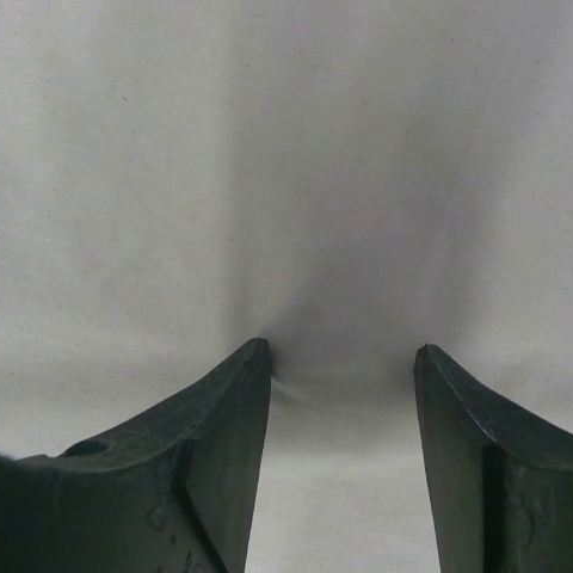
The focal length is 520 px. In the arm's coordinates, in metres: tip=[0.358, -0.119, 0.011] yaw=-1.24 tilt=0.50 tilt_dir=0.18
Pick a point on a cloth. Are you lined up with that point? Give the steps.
Cloth: pixel (538, 184)
Going straight down, the gripper lands at: (341, 355)
Error right in the picture ≈ 0.051 m
Error up in the picture ≈ 0.049 m
Picture right, in the arm's axes = (cos(yaw), sin(yaw)) = (cos(-1.24), sin(-1.24)) = (0.325, -0.946)
Picture up, in the arm's axes = (-sin(yaw), cos(yaw)) = (0.946, 0.325)
Move = error right × picture right + error up × picture up = 0.051 × (0.325, -0.946) + 0.049 × (0.946, 0.325) = (0.063, -0.032) m
New position = tip + move = (0.358, -0.119) + (0.063, -0.032) = (0.421, -0.151) m
Distance to move = √(0.063² + (-0.032)²) = 0.071 m
Lined up (within 0.02 m)? 0.071 ≥ 0.02, so no
